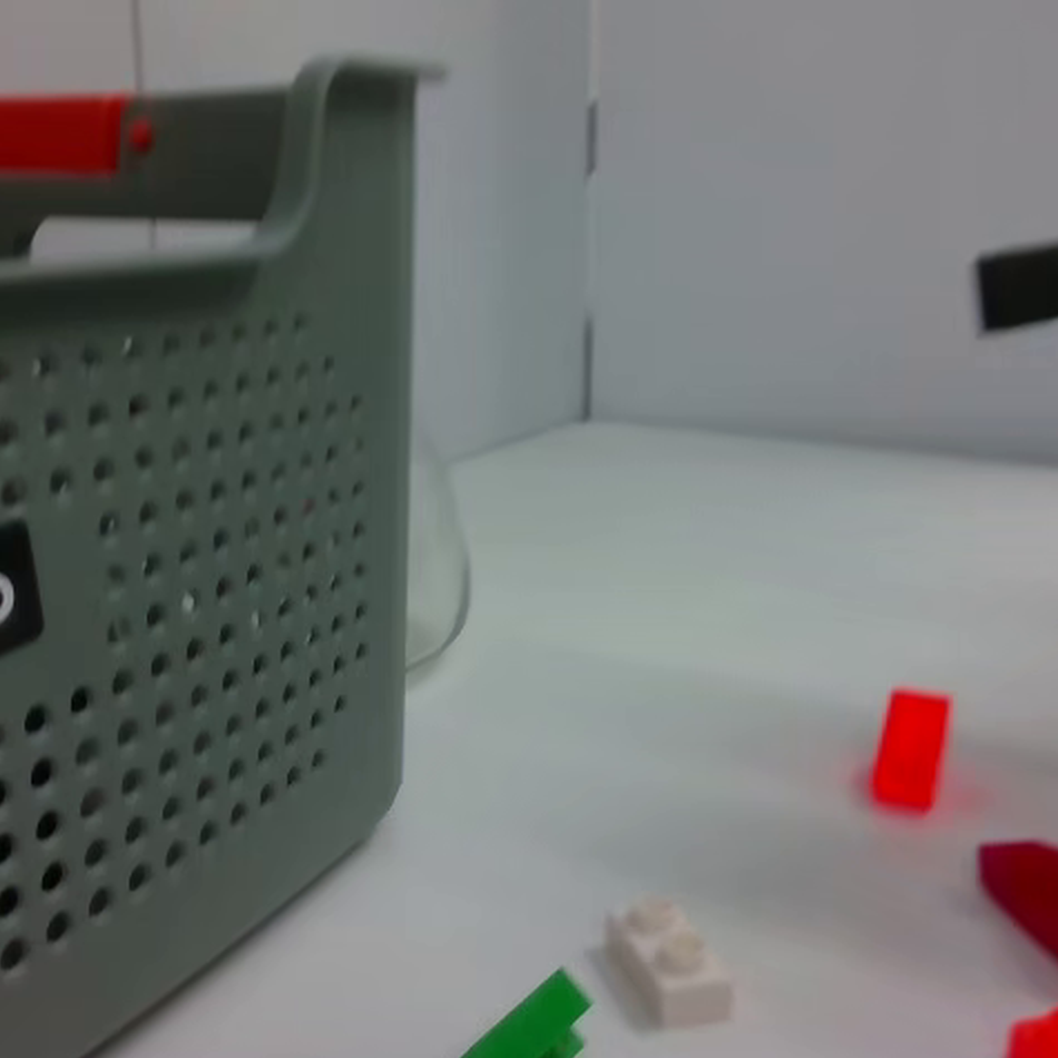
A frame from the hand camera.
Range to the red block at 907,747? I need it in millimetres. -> Around 375 mm.
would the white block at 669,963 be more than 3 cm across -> No
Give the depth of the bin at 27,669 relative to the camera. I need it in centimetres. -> About 23.3 cm.
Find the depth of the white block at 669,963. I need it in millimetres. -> Roughly 284 mm from the viewpoint.
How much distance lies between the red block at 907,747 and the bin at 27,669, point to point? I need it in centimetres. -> It comes to 25.1 cm.
